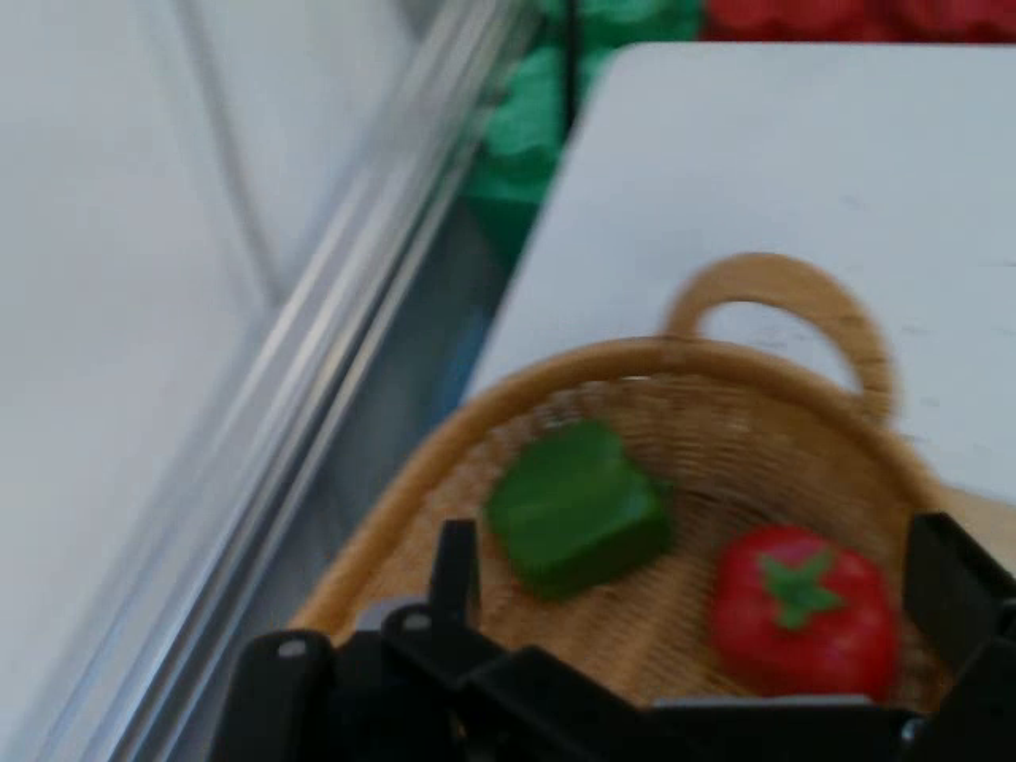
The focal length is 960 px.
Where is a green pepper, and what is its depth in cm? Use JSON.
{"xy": [575, 508], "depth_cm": 41.8}
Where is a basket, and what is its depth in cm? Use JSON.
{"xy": [762, 405], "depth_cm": 43.4}
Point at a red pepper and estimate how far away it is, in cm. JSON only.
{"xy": [802, 610], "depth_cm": 38.1}
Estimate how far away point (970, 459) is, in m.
0.457
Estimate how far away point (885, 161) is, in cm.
55.2
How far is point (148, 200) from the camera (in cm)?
54.4
